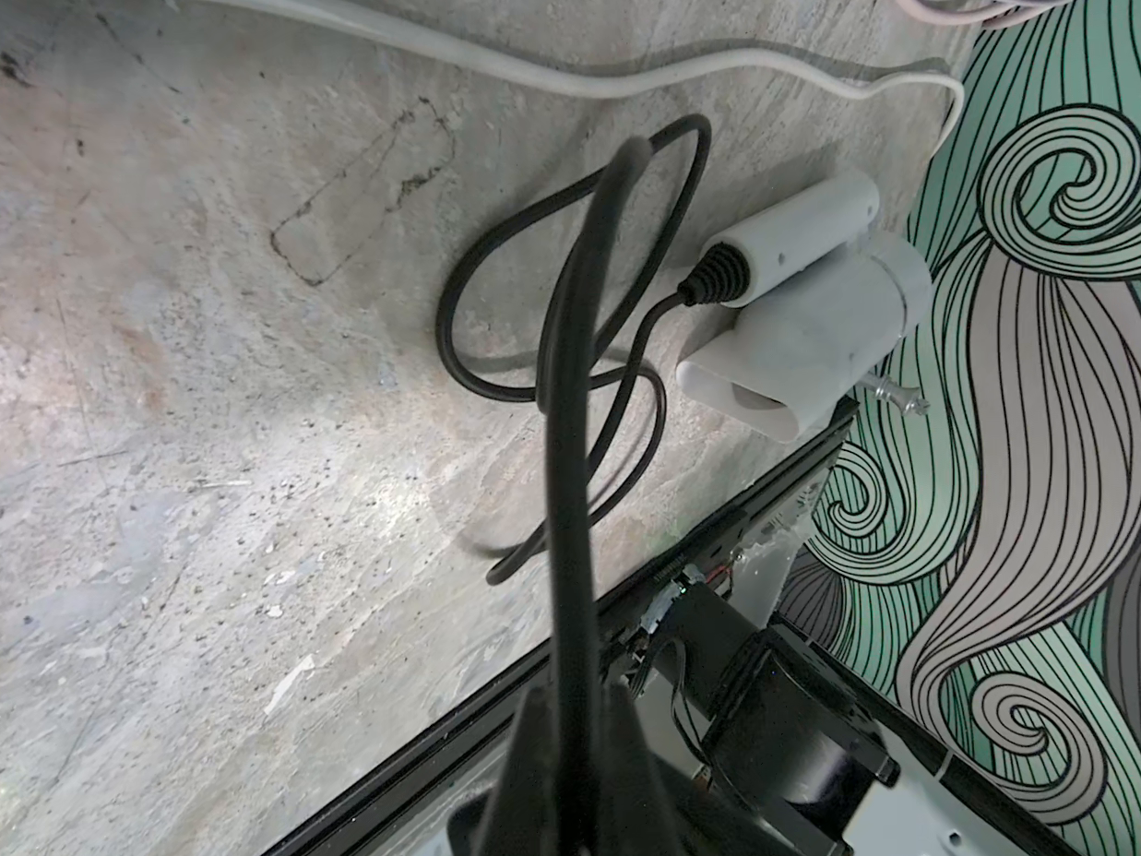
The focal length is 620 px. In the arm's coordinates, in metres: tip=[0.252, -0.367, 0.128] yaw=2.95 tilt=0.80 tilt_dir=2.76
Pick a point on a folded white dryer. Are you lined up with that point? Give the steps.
Folded white dryer: at (804, 310)
Spot straight below the gripper: (262, 375)
Offset right in the image ~ 0.232 m
Offset up in the image ~ -0.061 m, after correcting for the viewing angle (in raw pixels, the point is above the landing spot)
Image right, in the arm's axes = (cos(yaw), sin(yaw)) = (cos(2.95), sin(2.95)) = (-0.982, 0.190)
Image up, in the arm's axes = (-sin(yaw), cos(yaw)) = (-0.190, -0.982)
Move = offset right * image right + offset up * image up = 0.232 * (-0.982, 0.190) + (-0.061) * (-0.190, -0.982) = (-0.216, 0.104) m
Target = tip + move = (0.252, -0.367) + (-0.216, 0.104) = (0.036, -0.263) m
Length of the move = sqrt((-0.216)**2 + 0.104**2) = 0.240 m
Lined up (within 0.02 m)? 0.240 >= 0.02, so no
